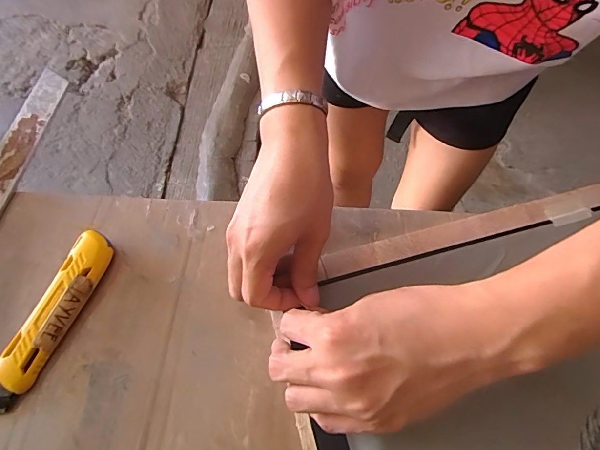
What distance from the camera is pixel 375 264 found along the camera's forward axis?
333mm

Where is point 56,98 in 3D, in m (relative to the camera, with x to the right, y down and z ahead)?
(-0.272, -0.141, 0.441)

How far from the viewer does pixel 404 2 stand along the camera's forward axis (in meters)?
0.359

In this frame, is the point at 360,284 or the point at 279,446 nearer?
the point at 279,446

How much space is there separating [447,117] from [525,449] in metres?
0.403

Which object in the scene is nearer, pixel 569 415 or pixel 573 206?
pixel 569 415

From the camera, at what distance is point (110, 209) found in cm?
37.2

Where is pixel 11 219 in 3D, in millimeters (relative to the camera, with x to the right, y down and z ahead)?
(-271, -5, 372)

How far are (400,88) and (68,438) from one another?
45.5 centimetres

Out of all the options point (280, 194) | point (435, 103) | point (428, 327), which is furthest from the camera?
point (435, 103)

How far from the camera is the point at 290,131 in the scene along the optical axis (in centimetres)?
27.6

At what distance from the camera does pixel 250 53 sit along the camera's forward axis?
1.580 metres

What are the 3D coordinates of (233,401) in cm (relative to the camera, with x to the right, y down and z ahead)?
(-4.9, 13.1, 29.2)

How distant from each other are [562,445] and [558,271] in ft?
0.461

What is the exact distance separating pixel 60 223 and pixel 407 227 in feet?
1.042

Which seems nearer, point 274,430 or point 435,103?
point 274,430

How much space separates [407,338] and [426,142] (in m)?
0.418

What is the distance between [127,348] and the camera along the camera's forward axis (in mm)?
309

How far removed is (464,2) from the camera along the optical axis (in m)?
0.330

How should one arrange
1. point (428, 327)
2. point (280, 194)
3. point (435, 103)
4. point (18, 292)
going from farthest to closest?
point (435, 103), point (18, 292), point (280, 194), point (428, 327)

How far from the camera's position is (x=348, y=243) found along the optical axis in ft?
1.143

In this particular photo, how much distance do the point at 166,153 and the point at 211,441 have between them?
1.270 meters

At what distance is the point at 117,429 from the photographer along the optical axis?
28.2cm
